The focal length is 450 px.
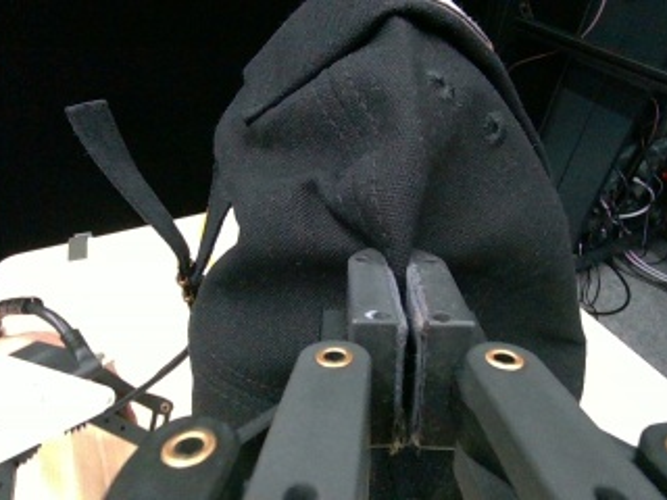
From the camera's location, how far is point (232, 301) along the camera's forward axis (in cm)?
13.9

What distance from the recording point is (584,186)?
138.0 centimetres

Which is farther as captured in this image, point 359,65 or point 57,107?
point 57,107

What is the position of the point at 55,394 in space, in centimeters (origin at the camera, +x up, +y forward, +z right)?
(-6.8, 21.6, -13.1)

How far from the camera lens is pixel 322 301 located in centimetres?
12.8

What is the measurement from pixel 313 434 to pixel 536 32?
1442 mm

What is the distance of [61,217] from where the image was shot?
1.184 metres

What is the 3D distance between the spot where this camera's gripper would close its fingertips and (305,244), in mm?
23

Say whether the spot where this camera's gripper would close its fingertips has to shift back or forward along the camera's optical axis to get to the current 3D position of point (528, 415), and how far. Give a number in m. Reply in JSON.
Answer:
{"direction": "back", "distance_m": 0.056}

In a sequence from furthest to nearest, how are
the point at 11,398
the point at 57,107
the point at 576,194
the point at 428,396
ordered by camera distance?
1. the point at 576,194
2. the point at 57,107
3. the point at 11,398
4. the point at 428,396

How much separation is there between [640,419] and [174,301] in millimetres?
495

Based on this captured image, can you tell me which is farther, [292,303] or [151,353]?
[151,353]

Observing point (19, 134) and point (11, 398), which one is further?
point (19, 134)

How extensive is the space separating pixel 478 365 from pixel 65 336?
0.807 ft

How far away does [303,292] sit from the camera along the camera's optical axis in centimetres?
13.0

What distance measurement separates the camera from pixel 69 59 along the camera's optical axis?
972mm

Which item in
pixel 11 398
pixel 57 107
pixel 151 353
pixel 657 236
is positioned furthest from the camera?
pixel 657 236

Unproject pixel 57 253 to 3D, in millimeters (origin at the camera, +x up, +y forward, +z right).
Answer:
(-4, 560, -337)

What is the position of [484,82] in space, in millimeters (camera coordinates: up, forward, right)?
(49, 132, 45)

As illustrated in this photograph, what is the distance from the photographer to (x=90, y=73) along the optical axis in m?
1.008

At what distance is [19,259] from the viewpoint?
1.798 ft

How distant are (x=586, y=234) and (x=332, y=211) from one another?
1.687 meters

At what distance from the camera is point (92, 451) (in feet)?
1.237

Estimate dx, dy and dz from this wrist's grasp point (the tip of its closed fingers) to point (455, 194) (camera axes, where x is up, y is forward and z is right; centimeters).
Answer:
(2.2, 1.6, 2.3)

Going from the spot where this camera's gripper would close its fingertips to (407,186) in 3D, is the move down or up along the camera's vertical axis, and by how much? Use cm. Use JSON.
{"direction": "up", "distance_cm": 2.2}

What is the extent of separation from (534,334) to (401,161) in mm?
88

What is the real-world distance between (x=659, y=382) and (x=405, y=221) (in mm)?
503
